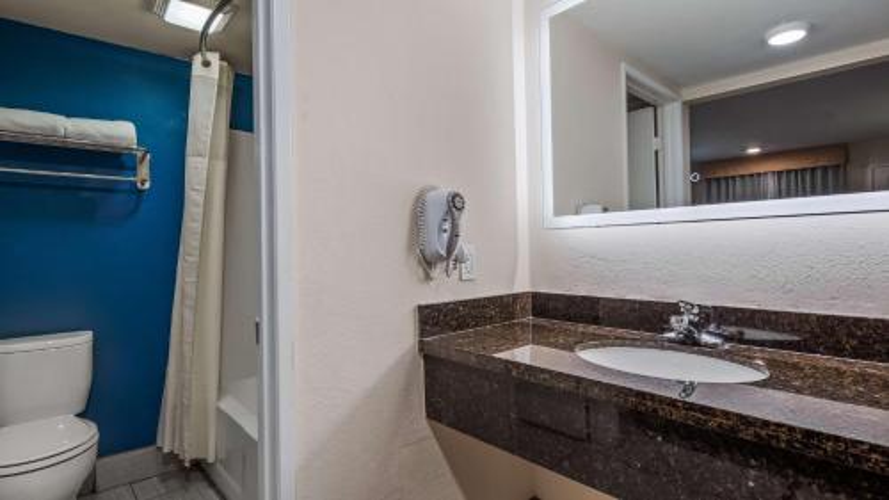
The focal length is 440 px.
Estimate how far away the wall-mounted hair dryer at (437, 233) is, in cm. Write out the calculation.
Edge pixels: (432, 186), (432, 280)
Physical size: about 26.4 cm
Apparent size = 280 - 186 = 94 px
Depth = focal length * physical size / apparent size = 440 * 26.4 / 94 = 123.6 cm
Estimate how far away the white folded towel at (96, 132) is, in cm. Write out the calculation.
Edge pixels: (65, 126), (137, 135)
Physical size: about 34.0 cm
Apparent size = sqrt((137 - 65)^2 + (135 - 126)^2) = 73 px
Depth = focal length * physical size / apparent size = 440 * 34.0 / 73 = 204.9 cm
